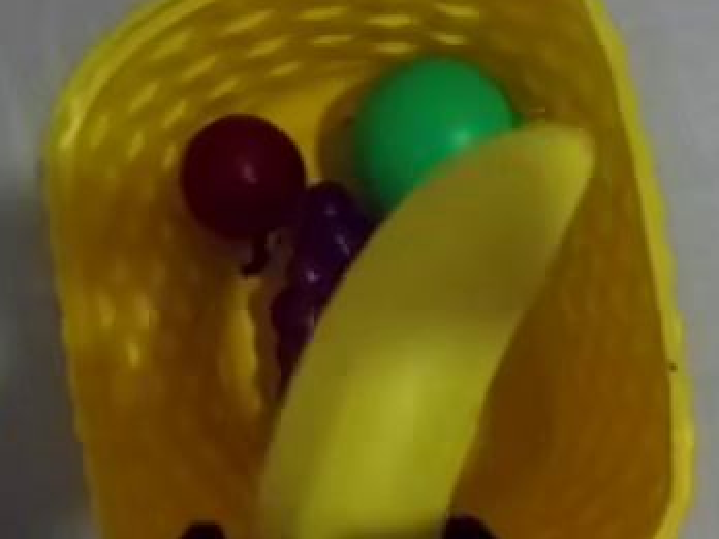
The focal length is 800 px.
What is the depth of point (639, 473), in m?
0.237
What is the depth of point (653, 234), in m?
0.224
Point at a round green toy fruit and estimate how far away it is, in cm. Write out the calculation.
Pixel: (436, 106)
Endpoints: (358, 162), (486, 76)
Size in pixels = √((486 - 358)² + (162 - 76)²) = 154 px
Real size ≈ 5.5 cm
Depth = focal length × real size / size in pixels = 800 × 5.5 / 154 = 28.6 cm
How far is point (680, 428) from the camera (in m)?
0.223
